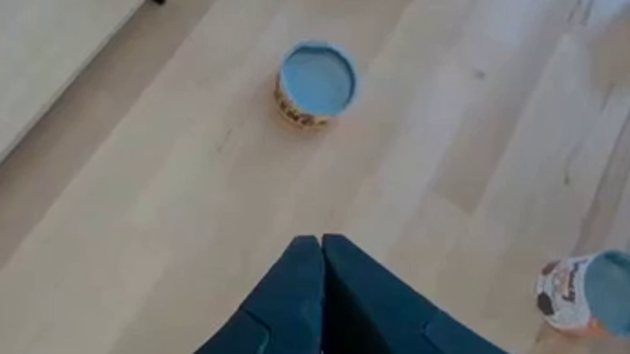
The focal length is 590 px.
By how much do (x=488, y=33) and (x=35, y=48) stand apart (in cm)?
40.2

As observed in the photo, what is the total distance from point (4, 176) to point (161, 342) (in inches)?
6.48

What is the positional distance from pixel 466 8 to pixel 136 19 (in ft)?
1.012

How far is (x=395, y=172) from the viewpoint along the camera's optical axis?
50.5 centimetres

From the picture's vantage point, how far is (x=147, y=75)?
1.505 ft

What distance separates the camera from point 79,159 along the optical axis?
42.6 centimetres

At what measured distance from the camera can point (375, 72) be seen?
20.58 inches

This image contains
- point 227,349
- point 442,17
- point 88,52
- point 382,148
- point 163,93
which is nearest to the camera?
point 227,349

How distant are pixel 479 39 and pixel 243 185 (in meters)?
0.271

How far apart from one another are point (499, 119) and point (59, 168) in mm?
380

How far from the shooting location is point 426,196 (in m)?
0.508

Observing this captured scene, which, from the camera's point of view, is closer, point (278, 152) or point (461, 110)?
point (278, 152)

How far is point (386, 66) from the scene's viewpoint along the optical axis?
52.8cm

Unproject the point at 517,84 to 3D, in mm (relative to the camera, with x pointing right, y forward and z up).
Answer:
(187, 567, 86)

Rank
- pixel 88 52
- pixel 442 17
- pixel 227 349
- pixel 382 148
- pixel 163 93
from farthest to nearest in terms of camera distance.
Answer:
pixel 442 17 > pixel 382 148 > pixel 163 93 > pixel 88 52 > pixel 227 349

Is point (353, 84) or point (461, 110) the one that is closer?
point (353, 84)

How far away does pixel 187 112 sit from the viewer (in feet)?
1.514

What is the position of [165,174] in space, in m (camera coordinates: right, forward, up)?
(-0.115, 0.444, 0.002)

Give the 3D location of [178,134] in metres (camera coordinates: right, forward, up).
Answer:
(-0.108, 0.455, 0.034)

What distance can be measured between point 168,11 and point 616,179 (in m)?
0.433

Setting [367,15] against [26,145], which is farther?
[367,15]

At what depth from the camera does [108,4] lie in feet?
1.366

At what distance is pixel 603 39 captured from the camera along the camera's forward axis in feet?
2.014
